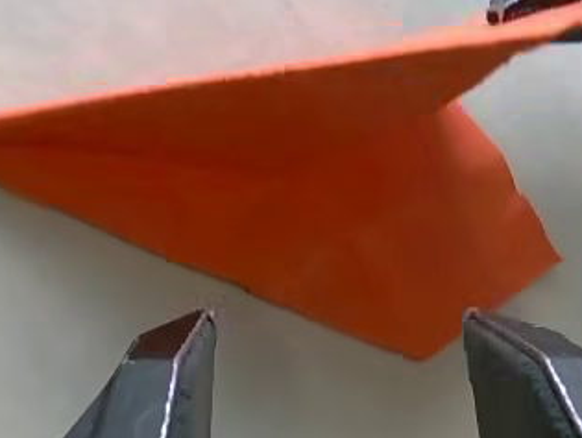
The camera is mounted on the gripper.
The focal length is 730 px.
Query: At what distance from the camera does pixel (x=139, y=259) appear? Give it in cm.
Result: 13.1 centimetres.
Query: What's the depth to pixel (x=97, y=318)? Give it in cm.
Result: 12.2 centimetres.
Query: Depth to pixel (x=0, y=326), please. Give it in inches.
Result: 4.4 inches.
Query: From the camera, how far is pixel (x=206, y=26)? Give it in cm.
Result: 17.1 centimetres.
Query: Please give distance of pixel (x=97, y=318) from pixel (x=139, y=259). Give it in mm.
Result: 14 millimetres.
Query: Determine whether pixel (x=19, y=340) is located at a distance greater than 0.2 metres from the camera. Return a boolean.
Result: False
